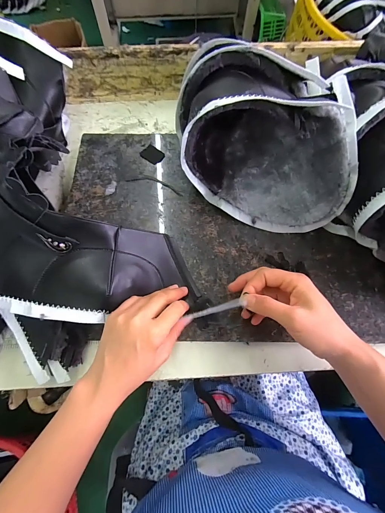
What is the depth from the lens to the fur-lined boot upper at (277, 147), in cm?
35.7
